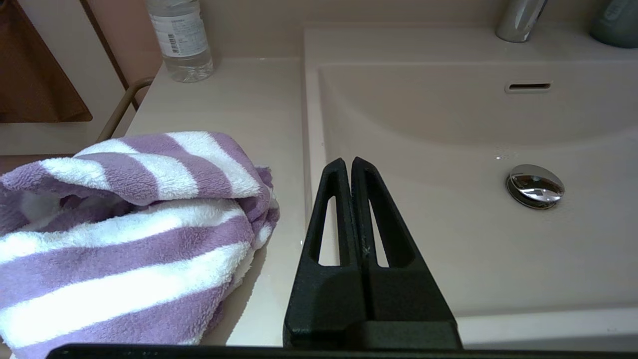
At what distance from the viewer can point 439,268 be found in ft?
1.11

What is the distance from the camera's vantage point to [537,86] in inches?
17.51

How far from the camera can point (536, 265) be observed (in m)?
0.35

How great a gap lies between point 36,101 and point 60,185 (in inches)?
18.11

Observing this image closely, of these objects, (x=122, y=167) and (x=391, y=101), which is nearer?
(x=122, y=167)

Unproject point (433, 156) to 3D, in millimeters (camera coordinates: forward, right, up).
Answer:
(464, 166, 39)

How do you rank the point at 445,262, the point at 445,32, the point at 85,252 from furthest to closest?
the point at 445,32, the point at 445,262, the point at 85,252

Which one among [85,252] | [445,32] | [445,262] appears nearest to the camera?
[85,252]

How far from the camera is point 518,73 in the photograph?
43.4 cm

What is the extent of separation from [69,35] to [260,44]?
272mm

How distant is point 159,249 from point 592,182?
538 millimetres

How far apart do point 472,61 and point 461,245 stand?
242mm

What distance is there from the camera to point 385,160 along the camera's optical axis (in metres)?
0.44

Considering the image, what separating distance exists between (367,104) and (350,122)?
0.111 feet

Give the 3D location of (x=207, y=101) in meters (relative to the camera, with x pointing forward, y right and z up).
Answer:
(0.437, -0.149, 0.112)

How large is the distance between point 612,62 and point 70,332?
2.107ft

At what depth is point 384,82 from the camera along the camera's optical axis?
1.401 feet

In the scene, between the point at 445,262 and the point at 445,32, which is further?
the point at 445,32

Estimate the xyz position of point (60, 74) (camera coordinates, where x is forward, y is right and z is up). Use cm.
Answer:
(50.6, -40.4, 17.3)

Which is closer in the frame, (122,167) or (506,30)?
(122,167)

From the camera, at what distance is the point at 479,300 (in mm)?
316

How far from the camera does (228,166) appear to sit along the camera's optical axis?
25.6 cm

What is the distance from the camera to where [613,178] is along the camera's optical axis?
445 millimetres
